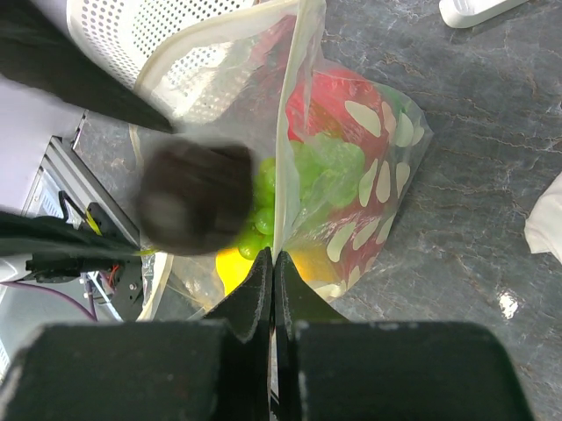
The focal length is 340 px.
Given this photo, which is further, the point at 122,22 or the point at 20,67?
the point at 122,22

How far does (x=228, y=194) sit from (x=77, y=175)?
2.028ft

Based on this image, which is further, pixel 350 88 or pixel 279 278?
pixel 350 88

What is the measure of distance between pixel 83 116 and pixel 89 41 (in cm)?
19.2

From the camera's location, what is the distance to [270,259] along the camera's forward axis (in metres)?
0.133

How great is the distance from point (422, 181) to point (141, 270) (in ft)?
1.375

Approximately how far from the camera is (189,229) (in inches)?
5.44

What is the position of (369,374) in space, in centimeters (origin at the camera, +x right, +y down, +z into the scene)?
(0.8, 1.5, 3.1)

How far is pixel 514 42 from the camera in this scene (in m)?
0.299

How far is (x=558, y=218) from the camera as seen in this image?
266 millimetres

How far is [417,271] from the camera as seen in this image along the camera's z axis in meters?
0.330

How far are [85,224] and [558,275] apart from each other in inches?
25.95

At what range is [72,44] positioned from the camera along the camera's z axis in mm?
113

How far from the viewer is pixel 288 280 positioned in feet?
0.351

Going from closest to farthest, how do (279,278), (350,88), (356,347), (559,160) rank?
1. (356,347)
2. (279,278)
3. (350,88)
4. (559,160)

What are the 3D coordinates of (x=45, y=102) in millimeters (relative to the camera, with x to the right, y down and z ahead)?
(-454, -212, 659)

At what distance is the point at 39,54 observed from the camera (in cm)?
11.3

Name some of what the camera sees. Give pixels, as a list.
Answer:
- zipper (283, 132)
- zip-top bag (397, 167)
